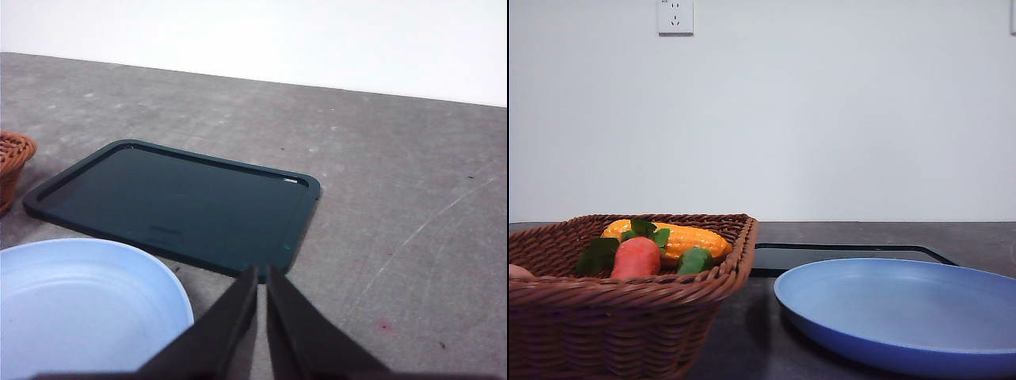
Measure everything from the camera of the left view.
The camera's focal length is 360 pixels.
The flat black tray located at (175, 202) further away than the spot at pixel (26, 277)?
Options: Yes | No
Yes
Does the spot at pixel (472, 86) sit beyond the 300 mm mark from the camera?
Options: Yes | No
Yes
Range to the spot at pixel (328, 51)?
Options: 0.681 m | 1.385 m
0.681 m
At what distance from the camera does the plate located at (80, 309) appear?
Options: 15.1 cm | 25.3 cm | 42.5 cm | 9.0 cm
25.3 cm
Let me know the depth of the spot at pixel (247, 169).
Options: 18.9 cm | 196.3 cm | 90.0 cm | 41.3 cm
41.3 cm
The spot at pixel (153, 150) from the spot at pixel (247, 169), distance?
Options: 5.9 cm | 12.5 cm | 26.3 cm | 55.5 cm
12.5 cm
